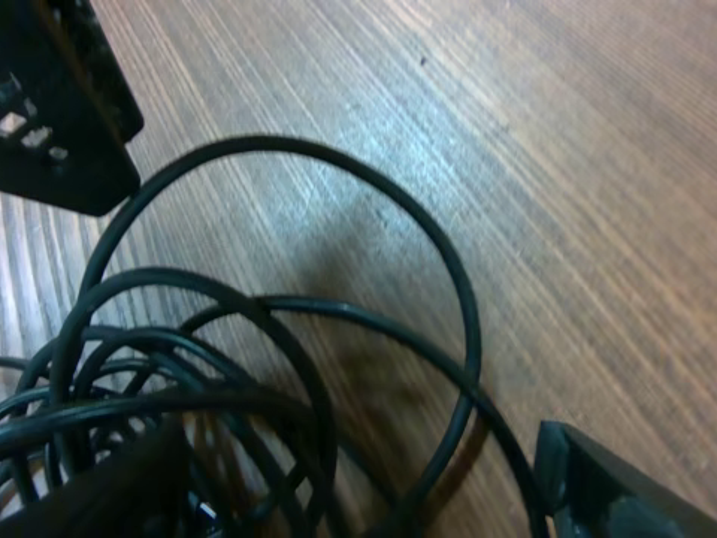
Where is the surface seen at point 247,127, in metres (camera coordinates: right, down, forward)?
(-0.045, -0.057, 0.195)

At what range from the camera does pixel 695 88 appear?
0.165m

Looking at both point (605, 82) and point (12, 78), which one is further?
point (605, 82)

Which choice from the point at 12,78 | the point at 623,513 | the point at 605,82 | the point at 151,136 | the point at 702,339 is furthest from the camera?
the point at 151,136

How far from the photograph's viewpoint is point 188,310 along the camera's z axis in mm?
163

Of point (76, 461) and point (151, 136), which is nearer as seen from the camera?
point (76, 461)

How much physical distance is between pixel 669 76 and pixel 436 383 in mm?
138

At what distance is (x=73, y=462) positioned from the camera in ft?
0.354

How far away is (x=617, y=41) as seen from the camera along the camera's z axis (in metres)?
0.181

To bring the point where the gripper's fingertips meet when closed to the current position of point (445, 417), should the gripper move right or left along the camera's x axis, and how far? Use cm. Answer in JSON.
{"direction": "right", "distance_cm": 2.2}

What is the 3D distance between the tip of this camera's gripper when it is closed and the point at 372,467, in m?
0.041

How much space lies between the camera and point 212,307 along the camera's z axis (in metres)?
0.152

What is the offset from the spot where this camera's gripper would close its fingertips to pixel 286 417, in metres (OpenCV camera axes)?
(-0.019, 0.001, 0.022)

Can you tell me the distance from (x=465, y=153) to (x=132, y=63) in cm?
16.3

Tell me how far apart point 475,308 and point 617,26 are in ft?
0.428

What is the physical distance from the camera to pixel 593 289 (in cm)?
14.1

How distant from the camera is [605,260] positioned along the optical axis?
14.4 cm

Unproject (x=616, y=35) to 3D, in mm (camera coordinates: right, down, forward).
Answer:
(99, -90, 182)

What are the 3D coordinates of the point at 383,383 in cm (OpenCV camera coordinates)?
(0.7, 3.3, 14.1)

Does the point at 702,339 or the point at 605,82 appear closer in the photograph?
the point at 702,339

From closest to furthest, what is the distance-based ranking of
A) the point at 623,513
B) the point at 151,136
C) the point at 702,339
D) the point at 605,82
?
the point at 623,513 < the point at 702,339 < the point at 605,82 < the point at 151,136

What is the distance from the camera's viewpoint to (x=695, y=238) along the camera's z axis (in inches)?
5.60

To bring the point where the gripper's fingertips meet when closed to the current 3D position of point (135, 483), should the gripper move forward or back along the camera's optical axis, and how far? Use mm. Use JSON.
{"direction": "back", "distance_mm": 20}

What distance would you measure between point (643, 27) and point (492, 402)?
15.6cm

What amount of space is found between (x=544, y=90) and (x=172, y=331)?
0.498 feet

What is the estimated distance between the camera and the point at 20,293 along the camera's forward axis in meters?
0.181

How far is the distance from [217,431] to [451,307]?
7.9cm
